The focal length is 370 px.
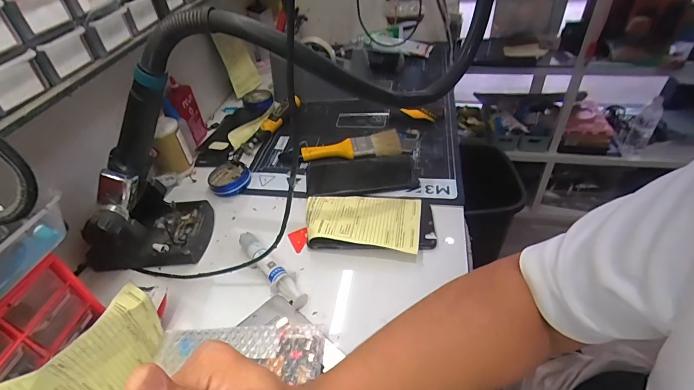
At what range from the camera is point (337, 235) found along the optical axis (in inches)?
17.75

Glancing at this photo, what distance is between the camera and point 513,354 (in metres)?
0.296

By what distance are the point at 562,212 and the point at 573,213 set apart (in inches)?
1.87

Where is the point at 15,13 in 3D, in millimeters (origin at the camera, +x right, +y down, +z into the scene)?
(-256, -140, 286)

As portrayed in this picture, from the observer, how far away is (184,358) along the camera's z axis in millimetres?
372

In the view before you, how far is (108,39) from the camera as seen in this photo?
1.204ft

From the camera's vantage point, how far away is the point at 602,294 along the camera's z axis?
0.272 m

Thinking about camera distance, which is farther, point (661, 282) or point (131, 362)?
point (131, 362)

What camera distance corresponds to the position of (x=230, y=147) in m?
0.646

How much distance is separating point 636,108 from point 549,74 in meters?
0.627

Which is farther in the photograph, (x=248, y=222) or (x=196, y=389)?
(x=248, y=222)

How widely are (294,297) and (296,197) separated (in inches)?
7.22

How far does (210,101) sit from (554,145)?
3.757 ft

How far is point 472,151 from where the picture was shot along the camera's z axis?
1259 millimetres

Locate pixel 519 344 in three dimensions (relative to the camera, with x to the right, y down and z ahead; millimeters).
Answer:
(138, 119, 297)

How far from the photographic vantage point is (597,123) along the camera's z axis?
53.63 inches

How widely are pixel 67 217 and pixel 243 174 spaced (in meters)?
0.233

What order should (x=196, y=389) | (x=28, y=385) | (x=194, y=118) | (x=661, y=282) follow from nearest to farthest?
(x=196, y=389), (x=661, y=282), (x=28, y=385), (x=194, y=118)

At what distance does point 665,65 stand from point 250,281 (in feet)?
5.166

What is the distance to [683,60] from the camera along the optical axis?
1.258 m

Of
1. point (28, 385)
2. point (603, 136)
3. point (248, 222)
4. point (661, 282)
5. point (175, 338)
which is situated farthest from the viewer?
point (603, 136)

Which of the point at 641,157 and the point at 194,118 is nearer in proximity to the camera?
the point at 194,118

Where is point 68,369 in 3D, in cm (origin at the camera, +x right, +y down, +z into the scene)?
(-22.3, 14.0, 29.7)
